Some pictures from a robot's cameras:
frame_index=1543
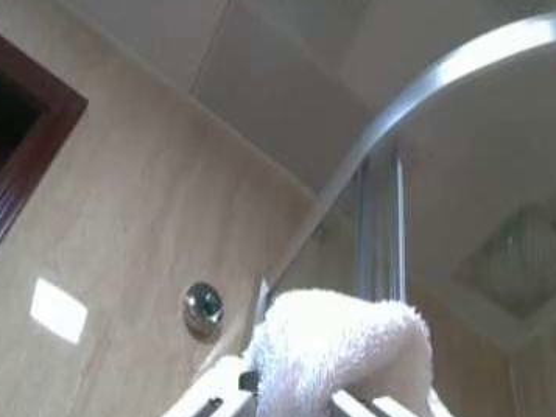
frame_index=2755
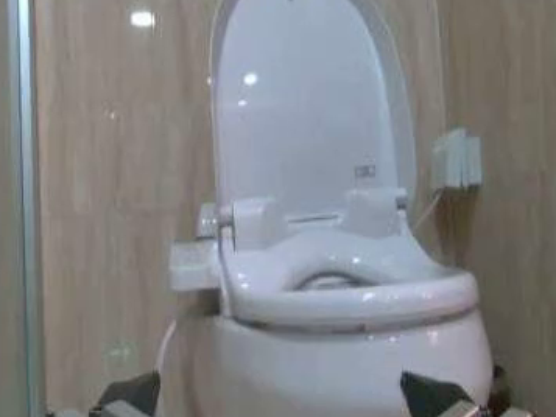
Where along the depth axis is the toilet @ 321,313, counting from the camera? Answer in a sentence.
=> The toilet @ 321,313 is at a depth of 2.0 ft.
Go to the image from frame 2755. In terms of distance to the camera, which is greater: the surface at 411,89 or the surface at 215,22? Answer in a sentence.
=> Seen from the camera, of the surface at 411,89 and the surface at 215,22 the further one is the surface at 411,89.
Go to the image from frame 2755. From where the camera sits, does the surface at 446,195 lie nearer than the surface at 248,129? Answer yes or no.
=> no
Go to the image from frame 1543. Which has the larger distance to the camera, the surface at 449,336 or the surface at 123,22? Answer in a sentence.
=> Checking the surface at 449,336 against the surface at 123,22, the farther from the camera turns out to be the surface at 449,336.
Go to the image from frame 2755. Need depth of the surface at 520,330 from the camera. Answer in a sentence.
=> The range from the camera to the surface at 520,330 is 3.7 ft.
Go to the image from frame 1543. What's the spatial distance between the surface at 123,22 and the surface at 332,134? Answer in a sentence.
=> In the real scene, the surface at 123,22 and the surface at 332,134 are separated by 2.0 ft, point to point.
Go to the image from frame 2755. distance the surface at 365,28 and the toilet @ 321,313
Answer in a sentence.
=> As the crow flies, the surface at 365,28 to the toilet @ 321,313 is 2.1 ft.
